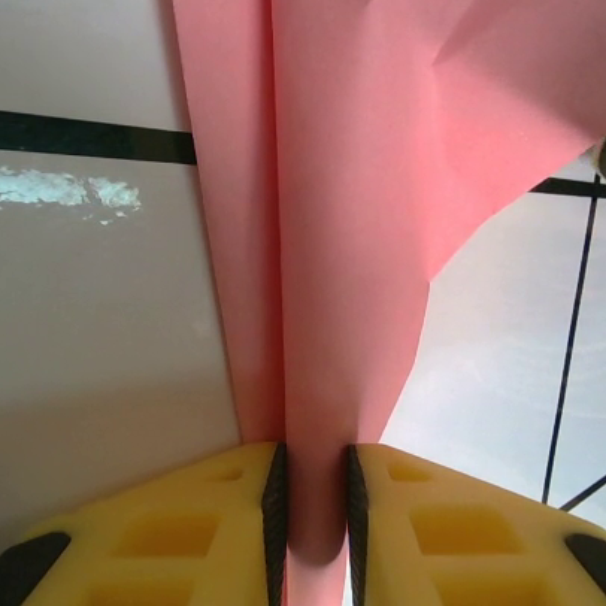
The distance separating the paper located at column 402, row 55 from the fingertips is 6 centimetres.
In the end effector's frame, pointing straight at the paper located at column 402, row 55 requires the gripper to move up.
